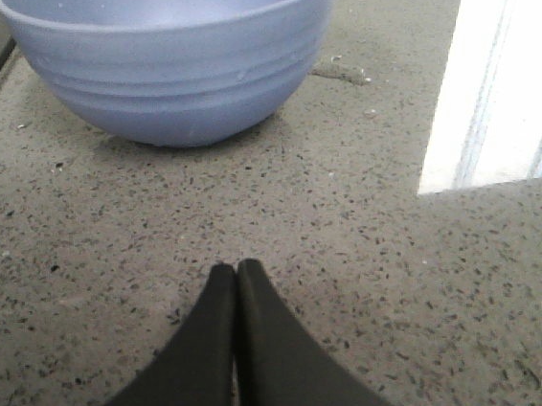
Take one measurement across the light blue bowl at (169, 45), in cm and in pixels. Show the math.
Physical size ≈ 11.9 cm
Edge pixels: (20, 48), (319, 48)
Size in pixels = 319 - 20 = 299 px
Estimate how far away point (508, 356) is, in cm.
13.5
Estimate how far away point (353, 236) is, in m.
0.174
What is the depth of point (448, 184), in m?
0.195
